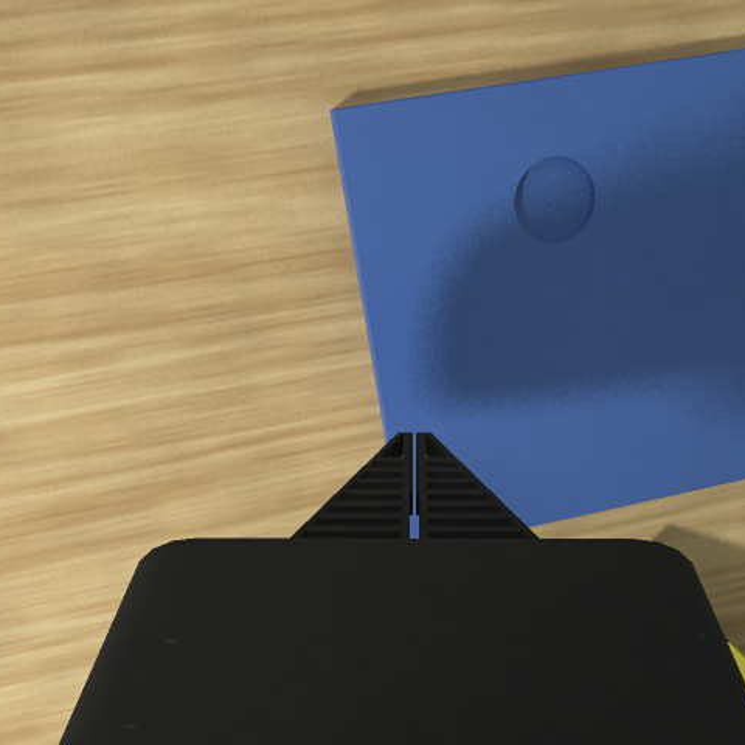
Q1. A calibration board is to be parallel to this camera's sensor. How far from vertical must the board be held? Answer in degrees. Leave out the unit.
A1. 72

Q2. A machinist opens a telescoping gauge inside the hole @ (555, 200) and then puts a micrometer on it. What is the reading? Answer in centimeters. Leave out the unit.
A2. 2

